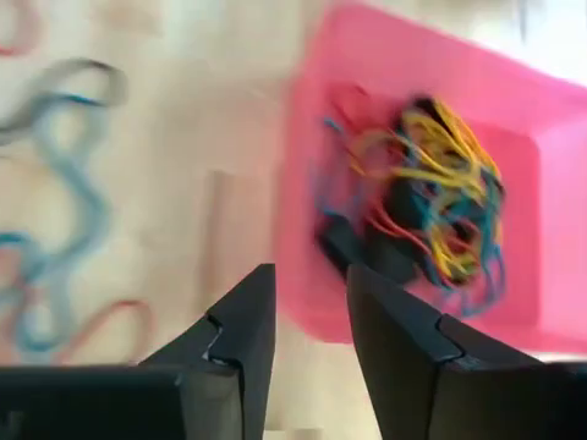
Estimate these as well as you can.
finger alignment to the bright pink translucent bin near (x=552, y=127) = right by 21.1 cm, up by 1.1 cm
lens-to-bright pink translucent bin distance = 32.7 cm
